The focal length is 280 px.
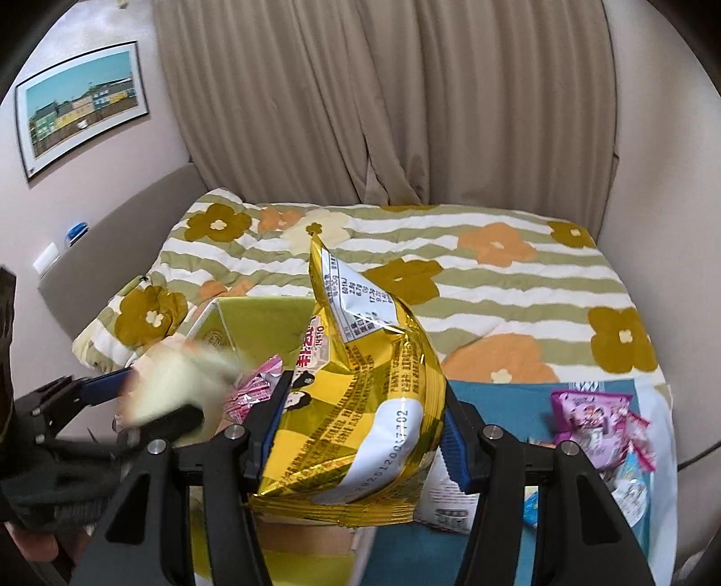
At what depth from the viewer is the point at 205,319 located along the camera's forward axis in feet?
1.10

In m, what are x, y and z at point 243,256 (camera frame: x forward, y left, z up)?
(0.997, 0.457, 0.201)

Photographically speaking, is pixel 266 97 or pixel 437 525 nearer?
pixel 437 525

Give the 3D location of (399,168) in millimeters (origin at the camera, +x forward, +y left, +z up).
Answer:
(1098, -173, 613)

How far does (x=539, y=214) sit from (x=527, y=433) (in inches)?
48.23

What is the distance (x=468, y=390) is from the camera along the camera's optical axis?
1.121 feet

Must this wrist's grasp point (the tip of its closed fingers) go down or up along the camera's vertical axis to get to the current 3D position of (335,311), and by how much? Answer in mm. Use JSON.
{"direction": "up", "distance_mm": 35}

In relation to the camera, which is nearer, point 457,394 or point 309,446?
point 309,446

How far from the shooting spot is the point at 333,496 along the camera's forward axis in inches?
2.59

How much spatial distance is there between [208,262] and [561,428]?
1108mm

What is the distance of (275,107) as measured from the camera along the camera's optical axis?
1.06m

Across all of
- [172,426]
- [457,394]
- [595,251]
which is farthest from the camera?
[595,251]

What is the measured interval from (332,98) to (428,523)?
1.39 meters

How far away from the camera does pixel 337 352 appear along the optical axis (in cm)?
10.4

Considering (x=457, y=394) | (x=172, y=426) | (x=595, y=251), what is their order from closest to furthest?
(x=172, y=426) < (x=457, y=394) < (x=595, y=251)

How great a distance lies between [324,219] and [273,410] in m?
1.06

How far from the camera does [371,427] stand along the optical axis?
2.95 inches

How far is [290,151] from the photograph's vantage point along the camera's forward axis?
1229 mm

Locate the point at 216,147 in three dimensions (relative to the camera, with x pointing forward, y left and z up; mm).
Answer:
(1214, 814, 905)

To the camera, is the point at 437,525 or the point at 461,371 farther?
the point at 461,371

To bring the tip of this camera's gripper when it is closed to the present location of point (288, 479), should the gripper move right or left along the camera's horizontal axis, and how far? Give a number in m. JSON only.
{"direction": "left", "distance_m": 0.020}

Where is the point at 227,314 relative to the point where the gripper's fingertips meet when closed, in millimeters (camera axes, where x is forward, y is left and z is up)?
(236, 193, 26)

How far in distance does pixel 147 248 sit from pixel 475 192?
1546 millimetres

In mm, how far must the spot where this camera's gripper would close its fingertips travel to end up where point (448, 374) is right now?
490

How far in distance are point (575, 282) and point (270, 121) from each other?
1500 millimetres

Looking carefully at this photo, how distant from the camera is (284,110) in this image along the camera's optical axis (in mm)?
1069

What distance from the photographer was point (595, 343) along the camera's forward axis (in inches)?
20.51
